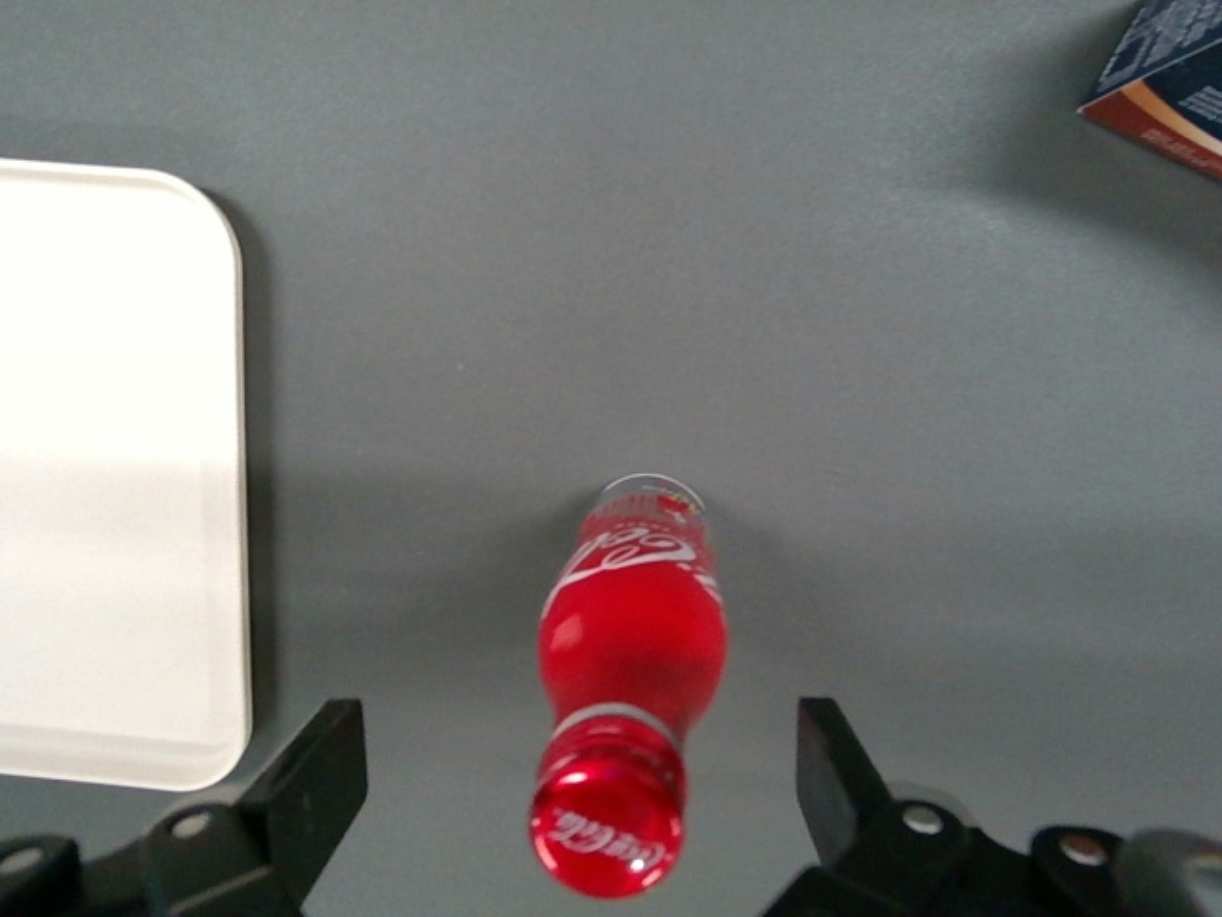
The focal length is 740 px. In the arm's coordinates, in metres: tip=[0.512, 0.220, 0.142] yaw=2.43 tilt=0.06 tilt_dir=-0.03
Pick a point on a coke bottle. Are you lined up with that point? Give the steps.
Coke bottle: pixel (627, 709)
Spot straight below the gripper: (574, 712)
Offset right in the picture ≈ 0.012 m
Offset up in the picture ≈ 0.005 m
Picture right, in the arm's axes = (cos(yaw), sin(yaw)) = (cos(2.43), sin(2.43)) = (-0.757, 0.653)
Picture up, in the arm's axes = (-sin(yaw), cos(yaw)) = (-0.653, -0.757)
Move = offset right × picture right + offset up × picture up = 0.012 × (-0.757, 0.653) + 0.005 × (-0.653, -0.757) = (-0.012, 0.004) m
New position = tip + move = (0.512, 0.220) + (-0.012, 0.004) = (0.500, 0.224) m
Distance to move = √((-0.012)² + 0.004²) = 0.013 m
Lined up (within 0.02 m)? 0.013 < 0.02, so yes
